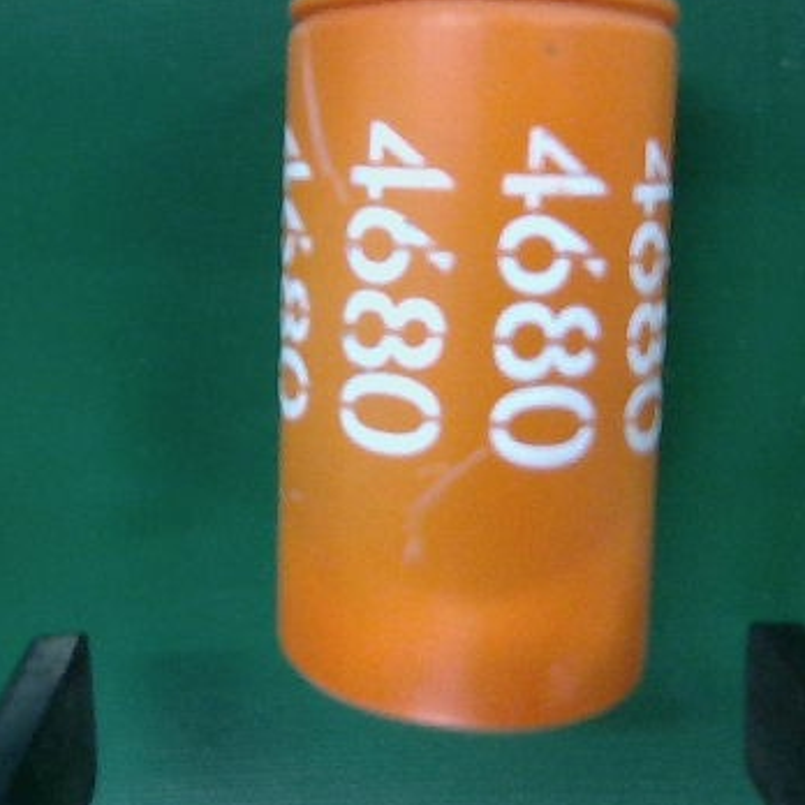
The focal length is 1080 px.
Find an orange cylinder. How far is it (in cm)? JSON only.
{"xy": [479, 149], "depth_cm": 11.1}
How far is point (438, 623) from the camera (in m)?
0.115
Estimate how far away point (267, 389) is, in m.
0.155
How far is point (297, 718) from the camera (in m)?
0.160
